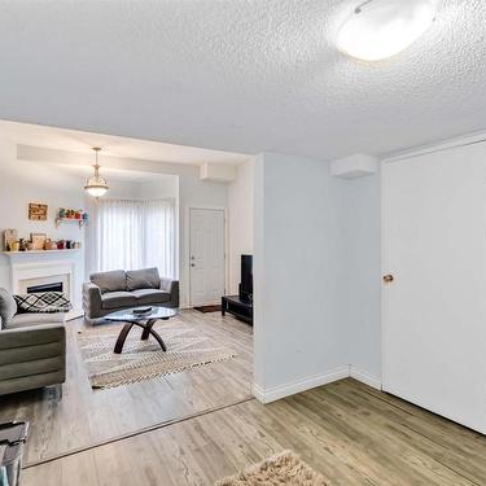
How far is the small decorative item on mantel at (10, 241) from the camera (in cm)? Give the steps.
Edges: (10, 228), (10, 251)
Actual size ≈ 33.1 cm
Size in pixels = 251 - 228 = 23 px
Focal length ≈ 310 px
Distance from the camera = focal length × actual size / size in pixels = 310 × 33.1 / 23 = 446.1 cm
